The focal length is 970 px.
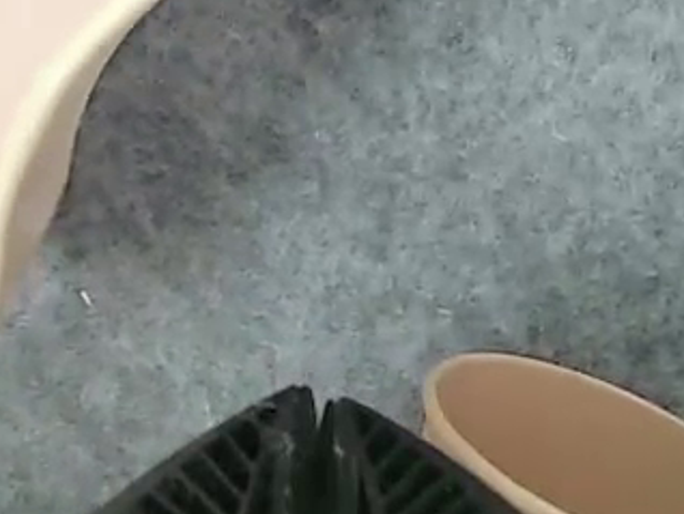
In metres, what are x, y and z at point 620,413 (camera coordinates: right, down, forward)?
(0.064, 0.036, 0.219)

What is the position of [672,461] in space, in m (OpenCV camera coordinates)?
(0.073, 0.045, 0.210)

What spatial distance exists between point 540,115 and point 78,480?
0.419 ft

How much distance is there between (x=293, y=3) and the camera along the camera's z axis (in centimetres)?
19.7

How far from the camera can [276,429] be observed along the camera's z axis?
0.409 feet

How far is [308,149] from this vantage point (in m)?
0.204

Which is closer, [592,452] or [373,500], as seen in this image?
[373,500]

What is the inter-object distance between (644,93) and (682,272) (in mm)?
43

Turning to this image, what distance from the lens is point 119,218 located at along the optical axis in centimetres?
20.2

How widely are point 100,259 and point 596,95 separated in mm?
112

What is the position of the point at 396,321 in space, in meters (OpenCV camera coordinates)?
(0.012, 0.014, 0.215)

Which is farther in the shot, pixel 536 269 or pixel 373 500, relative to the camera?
pixel 536 269

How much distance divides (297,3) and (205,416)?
9.0cm

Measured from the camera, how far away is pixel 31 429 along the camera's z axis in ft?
0.684

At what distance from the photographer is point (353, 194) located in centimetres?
20.8

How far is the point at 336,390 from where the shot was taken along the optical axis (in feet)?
0.708

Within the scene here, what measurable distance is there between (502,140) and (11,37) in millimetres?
115

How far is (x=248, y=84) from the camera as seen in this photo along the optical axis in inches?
7.86

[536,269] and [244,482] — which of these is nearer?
[244,482]

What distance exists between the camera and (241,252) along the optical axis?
20.7 centimetres

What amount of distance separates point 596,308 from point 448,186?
47 millimetres
